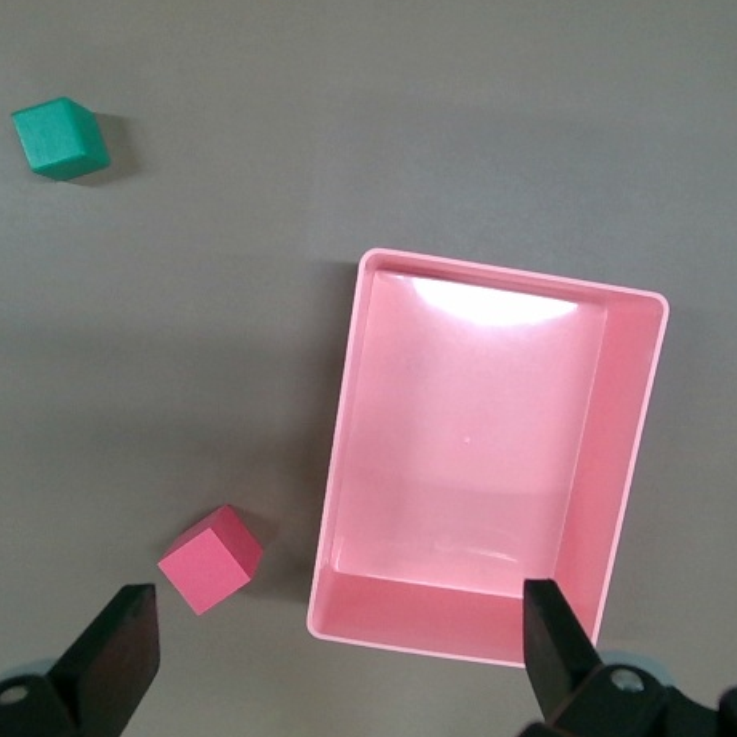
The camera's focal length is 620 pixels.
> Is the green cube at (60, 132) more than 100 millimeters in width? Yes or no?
No.
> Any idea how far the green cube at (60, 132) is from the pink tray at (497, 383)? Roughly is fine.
Estimated: 432 millimeters.
